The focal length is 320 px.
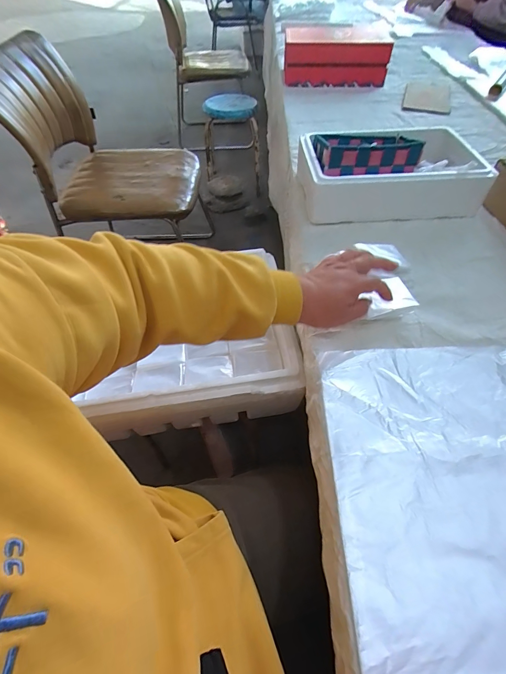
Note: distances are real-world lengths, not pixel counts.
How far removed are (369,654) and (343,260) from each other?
39.6 cm

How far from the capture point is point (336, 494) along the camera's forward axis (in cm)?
33.9

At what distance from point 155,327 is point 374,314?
0.294 metres

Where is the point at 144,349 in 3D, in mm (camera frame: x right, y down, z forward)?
(-116, 14, 347)

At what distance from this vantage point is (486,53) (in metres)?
1.096

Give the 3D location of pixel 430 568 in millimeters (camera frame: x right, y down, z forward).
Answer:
(166, 216, 303)

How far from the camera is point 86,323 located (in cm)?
23.9

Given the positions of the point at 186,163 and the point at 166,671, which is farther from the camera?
the point at 186,163

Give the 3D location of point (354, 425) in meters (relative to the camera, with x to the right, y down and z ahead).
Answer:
(0.119, 0.105, 0.383)

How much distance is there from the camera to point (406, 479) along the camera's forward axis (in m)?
0.347

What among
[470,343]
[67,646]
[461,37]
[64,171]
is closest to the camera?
[67,646]

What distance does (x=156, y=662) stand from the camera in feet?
0.646

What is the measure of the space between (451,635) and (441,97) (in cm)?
124.3

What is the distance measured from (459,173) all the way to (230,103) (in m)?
1.165

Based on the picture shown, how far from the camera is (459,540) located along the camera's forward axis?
1.031 ft

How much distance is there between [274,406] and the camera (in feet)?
1.841

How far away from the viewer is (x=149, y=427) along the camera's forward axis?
1.828 feet

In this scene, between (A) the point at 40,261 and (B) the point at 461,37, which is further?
(B) the point at 461,37

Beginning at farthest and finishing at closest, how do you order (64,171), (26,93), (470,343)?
(64,171), (26,93), (470,343)

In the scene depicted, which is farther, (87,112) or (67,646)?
(87,112)

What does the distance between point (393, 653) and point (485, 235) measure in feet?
1.970

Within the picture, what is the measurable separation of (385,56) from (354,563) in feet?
4.172

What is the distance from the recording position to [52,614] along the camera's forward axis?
0.149m
